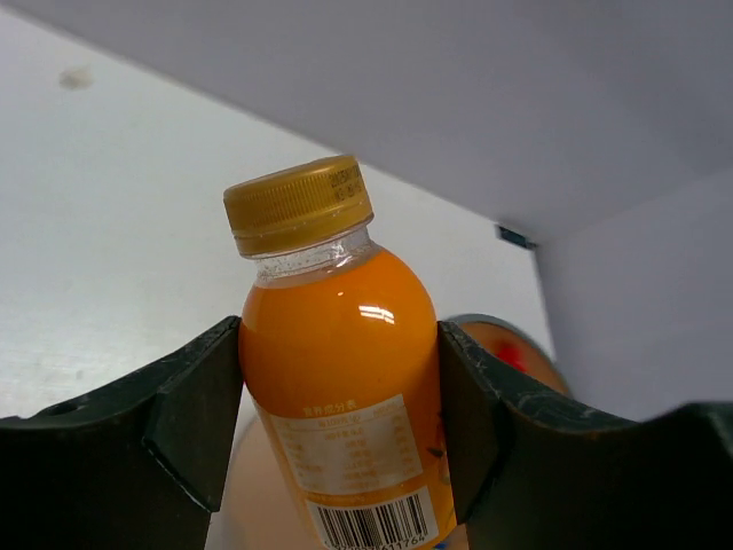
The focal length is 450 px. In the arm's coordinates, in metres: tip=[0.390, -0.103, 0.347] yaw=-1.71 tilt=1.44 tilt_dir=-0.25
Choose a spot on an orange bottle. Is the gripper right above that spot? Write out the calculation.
Orange bottle: at (339, 338)
Going straight down, the gripper lands at: (341, 329)
Offset right in the picture ≈ -0.019 m
Offset up in the picture ≈ -0.016 m
Picture right, in the arm's axes = (cos(yaw), sin(yaw)) = (cos(-1.71), sin(-1.71)) = (-0.139, -0.990)
Picture up, in the arm's axes = (-sin(yaw), cos(yaw)) = (0.990, -0.139)
Move = offset right × picture right + offset up × picture up = -0.019 × (-0.139, -0.990) + (-0.016) × (0.990, -0.139) = (-0.013, 0.021) m
Target = tip + move = (0.390, -0.103) + (-0.013, 0.021) = (0.377, -0.082) m
Length of the move = √((-0.013)² + 0.021²) = 0.025 m
Lined up (within 0.02 m)? 0.025 ≥ 0.02, so no
